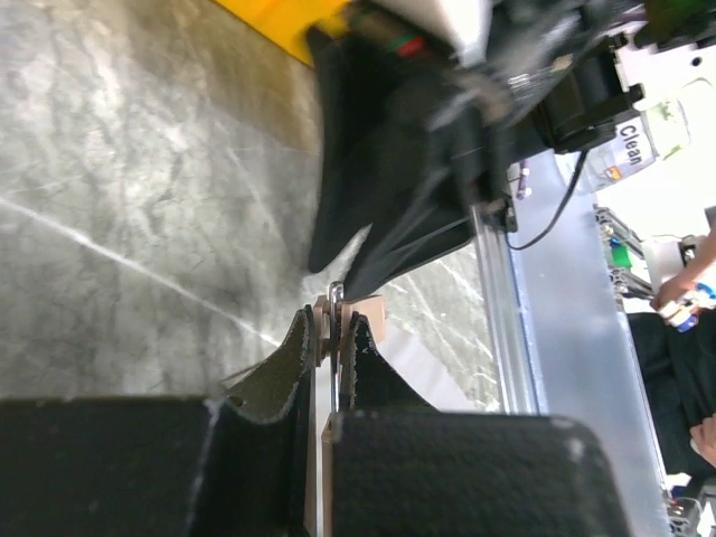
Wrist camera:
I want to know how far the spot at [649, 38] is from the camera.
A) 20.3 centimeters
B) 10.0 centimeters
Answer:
A) 20.3 centimeters
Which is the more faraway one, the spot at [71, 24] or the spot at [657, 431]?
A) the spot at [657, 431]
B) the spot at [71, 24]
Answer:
A) the spot at [657, 431]
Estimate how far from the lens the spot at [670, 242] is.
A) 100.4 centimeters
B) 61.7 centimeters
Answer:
A) 100.4 centimeters
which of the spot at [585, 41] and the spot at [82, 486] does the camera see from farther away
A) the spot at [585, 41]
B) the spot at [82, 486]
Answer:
A) the spot at [585, 41]
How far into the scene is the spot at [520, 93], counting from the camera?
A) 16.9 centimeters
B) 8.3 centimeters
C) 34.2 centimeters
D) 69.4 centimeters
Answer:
A) 16.9 centimeters
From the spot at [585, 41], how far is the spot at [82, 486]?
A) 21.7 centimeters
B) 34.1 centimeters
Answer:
A) 21.7 centimeters
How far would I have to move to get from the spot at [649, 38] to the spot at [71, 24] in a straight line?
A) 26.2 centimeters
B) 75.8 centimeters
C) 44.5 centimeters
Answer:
A) 26.2 centimeters
